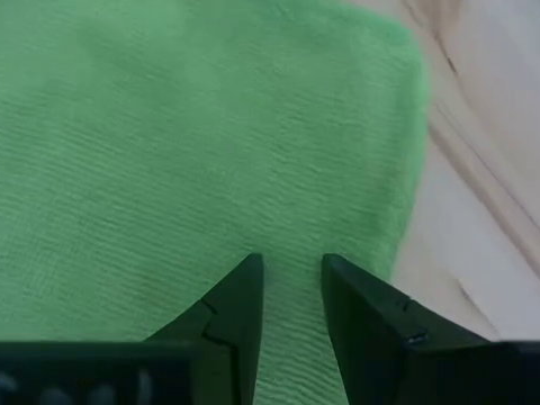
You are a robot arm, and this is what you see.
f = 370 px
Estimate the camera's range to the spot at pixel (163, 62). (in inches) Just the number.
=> 4.8
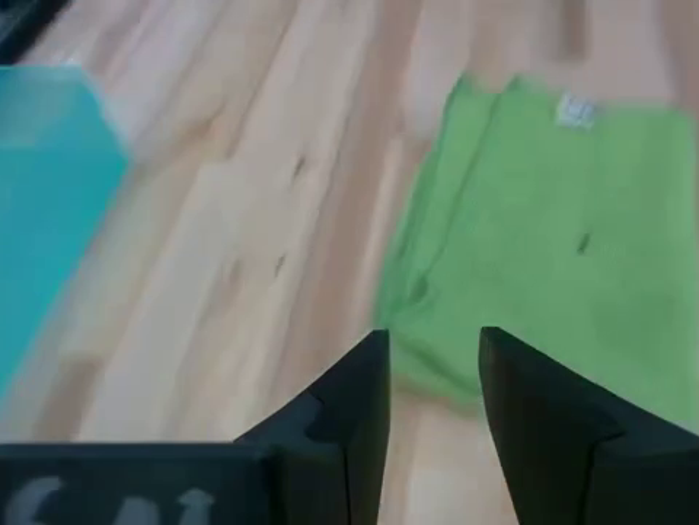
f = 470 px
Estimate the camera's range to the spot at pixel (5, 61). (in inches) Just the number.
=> 17.5
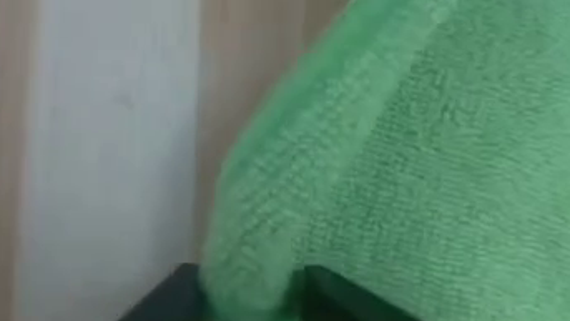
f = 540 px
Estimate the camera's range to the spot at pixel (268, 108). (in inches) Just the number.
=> 4.1
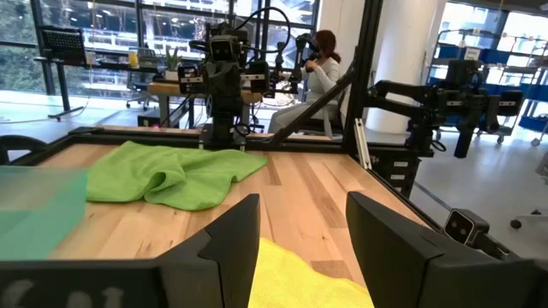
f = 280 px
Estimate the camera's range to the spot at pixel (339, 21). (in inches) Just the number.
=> 149.4
